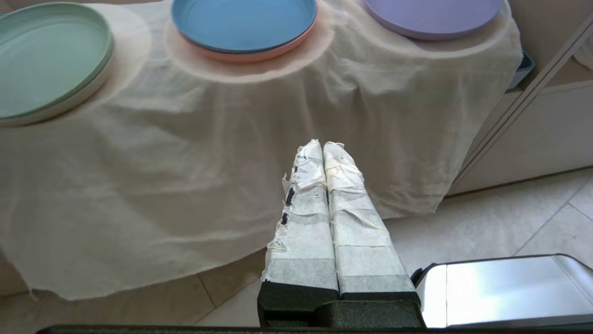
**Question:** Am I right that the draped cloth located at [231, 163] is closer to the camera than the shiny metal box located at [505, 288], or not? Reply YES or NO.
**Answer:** YES

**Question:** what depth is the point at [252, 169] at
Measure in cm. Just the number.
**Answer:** 40.9

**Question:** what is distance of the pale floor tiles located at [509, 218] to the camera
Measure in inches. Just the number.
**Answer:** 30.7

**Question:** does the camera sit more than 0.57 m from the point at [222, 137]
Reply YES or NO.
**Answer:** NO

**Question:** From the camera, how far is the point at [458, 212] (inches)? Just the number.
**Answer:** 31.1

